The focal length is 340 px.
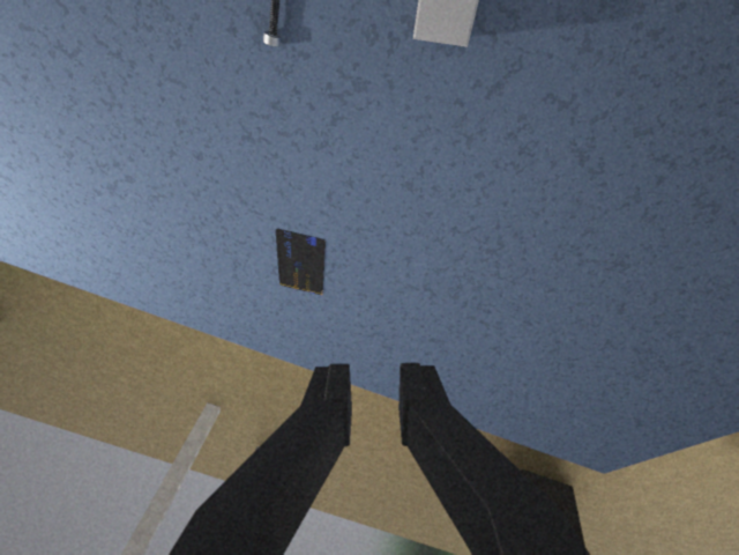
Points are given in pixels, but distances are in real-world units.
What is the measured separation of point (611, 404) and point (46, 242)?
767 millimetres

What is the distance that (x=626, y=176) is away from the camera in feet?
0.830

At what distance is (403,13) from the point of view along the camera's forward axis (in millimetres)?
214

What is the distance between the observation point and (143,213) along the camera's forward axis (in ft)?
1.235

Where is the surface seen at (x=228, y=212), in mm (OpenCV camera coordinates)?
(-146, -67, 352)

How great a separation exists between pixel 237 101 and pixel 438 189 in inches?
6.96

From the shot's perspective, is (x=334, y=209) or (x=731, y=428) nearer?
(x=334, y=209)

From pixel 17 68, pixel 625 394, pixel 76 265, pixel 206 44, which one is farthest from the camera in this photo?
pixel 76 265

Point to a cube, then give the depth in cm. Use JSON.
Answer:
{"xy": [445, 21], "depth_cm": 18.7}

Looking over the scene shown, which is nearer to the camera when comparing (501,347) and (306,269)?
(306,269)

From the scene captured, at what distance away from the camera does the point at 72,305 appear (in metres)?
1.855

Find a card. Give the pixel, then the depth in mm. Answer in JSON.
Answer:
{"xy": [300, 260], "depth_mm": 378}

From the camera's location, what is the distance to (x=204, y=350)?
6.259 feet

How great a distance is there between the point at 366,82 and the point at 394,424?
6.917ft

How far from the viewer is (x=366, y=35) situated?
0.225 m

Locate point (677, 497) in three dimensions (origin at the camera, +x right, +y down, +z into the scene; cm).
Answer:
(179.9, 128.6, 199.7)

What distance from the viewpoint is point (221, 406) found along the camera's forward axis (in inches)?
95.25

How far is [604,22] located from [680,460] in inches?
92.01

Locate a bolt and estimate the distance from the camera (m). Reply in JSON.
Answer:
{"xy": [271, 34], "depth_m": 0.228}

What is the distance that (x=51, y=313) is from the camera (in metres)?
1.967
